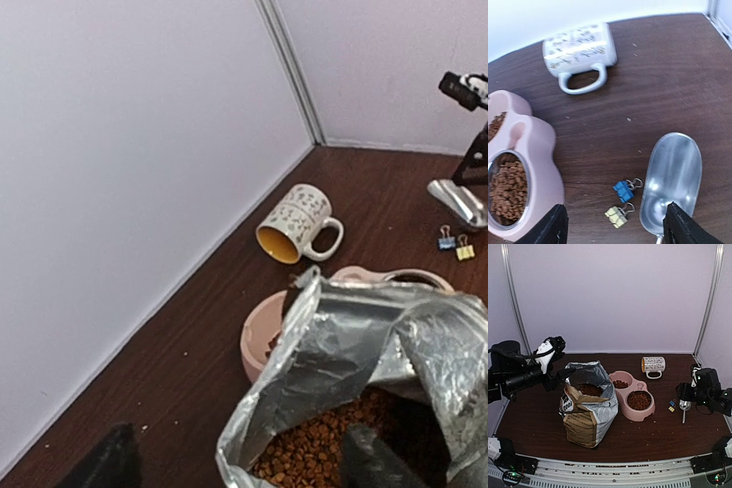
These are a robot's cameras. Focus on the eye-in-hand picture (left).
Operator: What's the horizontal offset of the kibble near [317, 446] from the tool tip in this view? A rough figure will do. Use a full sentence.
Robot: The horizontal offset in the image from the tool tip to the kibble near [317, 446] is 2 inches to the right.
Operator: Along the approach vector, what's the offset from the TCP to the kibble near [317, 446]? A rough figure will do. Use a full sentence.
Robot: The axial distance from the jaws to the kibble near [317, 446] is 4 inches.
